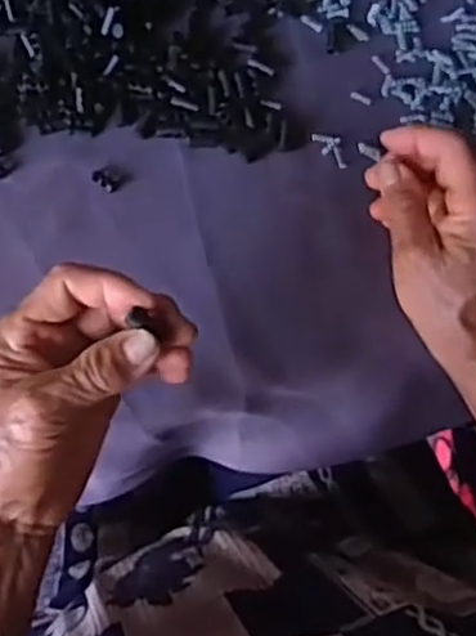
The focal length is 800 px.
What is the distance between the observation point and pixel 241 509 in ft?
1.776

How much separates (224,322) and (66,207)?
115 millimetres

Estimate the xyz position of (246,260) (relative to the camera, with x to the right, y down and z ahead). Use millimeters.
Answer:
(4, -35, 474)

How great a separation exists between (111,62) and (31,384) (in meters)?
0.227

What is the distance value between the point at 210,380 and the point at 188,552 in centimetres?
9.8

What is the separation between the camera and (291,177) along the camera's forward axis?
0.483 meters

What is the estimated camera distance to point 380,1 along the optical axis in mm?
500

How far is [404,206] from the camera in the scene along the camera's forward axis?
0.429 metres

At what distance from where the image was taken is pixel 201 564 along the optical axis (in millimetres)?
462

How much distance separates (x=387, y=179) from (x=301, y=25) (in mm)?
126

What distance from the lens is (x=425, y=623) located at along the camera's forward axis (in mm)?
354

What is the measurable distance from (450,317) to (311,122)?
145 millimetres

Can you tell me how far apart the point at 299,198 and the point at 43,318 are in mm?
196

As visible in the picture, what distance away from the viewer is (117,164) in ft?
1.546

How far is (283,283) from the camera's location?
475mm

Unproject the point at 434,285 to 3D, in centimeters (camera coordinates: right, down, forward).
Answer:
(9.7, -1.9, 42.1)

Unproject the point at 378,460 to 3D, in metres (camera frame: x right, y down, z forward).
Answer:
(0.088, 0.087, 0.553)

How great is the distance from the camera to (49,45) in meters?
0.468
